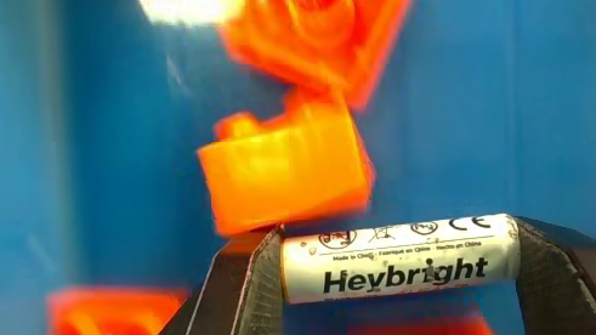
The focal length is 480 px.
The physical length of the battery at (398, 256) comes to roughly 4.8 centimetres.
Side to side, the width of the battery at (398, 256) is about 1.4 centimetres.
